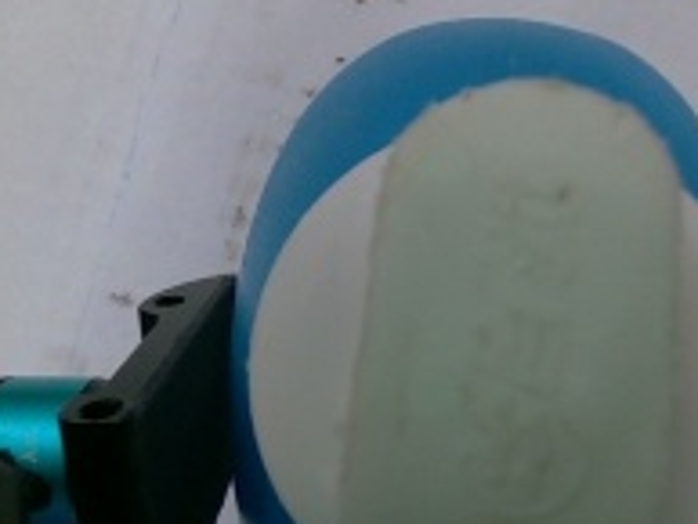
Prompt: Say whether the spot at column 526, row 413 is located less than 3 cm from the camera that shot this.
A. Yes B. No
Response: B

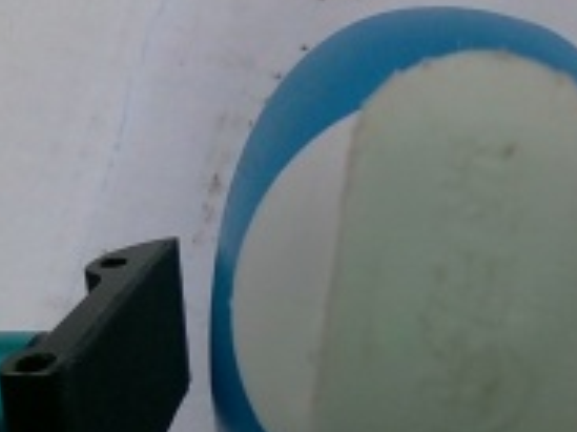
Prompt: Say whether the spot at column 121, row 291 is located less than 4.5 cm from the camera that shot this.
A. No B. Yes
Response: A

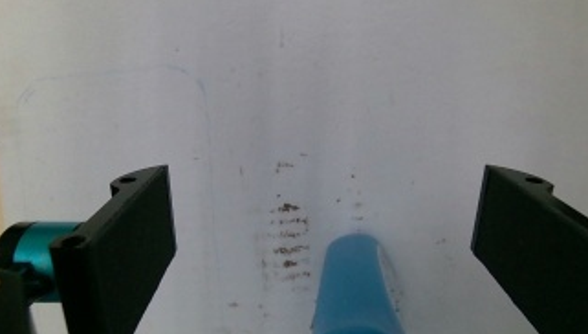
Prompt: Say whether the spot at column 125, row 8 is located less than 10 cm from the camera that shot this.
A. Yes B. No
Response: B

